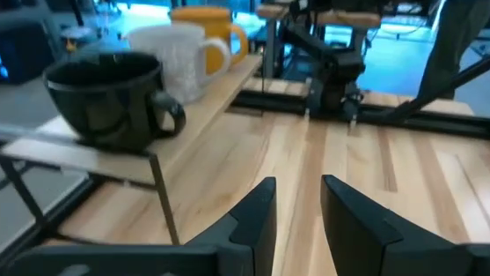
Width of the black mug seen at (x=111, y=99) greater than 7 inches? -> No
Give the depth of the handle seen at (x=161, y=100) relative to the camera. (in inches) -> 11.1 inches
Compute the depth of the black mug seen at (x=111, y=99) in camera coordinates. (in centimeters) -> 25.8 centimeters
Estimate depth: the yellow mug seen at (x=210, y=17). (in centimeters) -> 47.1 centimeters
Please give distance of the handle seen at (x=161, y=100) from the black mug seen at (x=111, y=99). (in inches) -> 1.7 inches
